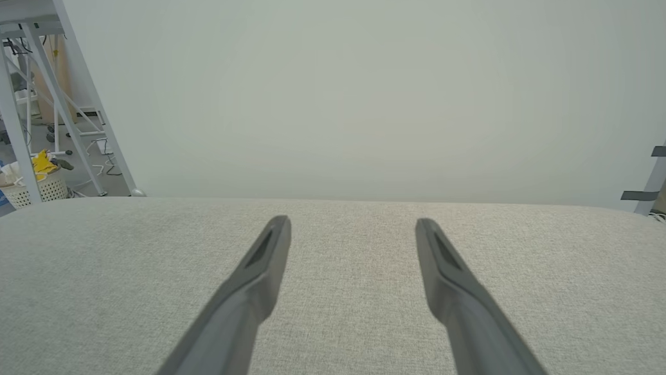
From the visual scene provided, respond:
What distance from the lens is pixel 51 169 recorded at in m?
1.35

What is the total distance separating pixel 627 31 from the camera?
18.55 inches

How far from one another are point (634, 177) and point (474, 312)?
0.74 metres

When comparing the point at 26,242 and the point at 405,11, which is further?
the point at 405,11

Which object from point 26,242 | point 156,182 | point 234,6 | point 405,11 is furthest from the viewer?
point 156,182

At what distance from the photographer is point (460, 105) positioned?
58.0cm

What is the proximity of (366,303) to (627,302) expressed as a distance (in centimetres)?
23.8

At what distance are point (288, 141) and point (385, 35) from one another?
286mm

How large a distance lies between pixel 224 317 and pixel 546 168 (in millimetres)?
687

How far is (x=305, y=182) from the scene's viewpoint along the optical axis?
2.401 ft

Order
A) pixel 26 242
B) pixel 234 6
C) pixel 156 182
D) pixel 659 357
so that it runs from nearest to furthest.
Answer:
pixel 659 357 < pixel 26 242 < pixel 234 6 < pixel 156 182

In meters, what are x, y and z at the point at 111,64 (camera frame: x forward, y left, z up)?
(0.706, 0.490, 0.273)

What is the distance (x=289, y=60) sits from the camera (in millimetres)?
613

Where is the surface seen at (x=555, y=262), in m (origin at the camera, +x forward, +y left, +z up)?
(0.323, -0.236, -0.079)

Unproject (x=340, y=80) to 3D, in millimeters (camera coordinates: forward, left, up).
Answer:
(608, -15, 203)

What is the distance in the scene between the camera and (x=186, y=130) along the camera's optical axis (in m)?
0.74

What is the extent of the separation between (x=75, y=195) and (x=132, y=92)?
3.591 ft

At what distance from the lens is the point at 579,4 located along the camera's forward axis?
471 mm

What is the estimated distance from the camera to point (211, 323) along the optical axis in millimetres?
70

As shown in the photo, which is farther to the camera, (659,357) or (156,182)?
(156,182)

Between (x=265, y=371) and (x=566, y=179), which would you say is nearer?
(x=265, y=371)

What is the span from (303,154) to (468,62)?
1.210ft

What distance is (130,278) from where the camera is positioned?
1.120ft
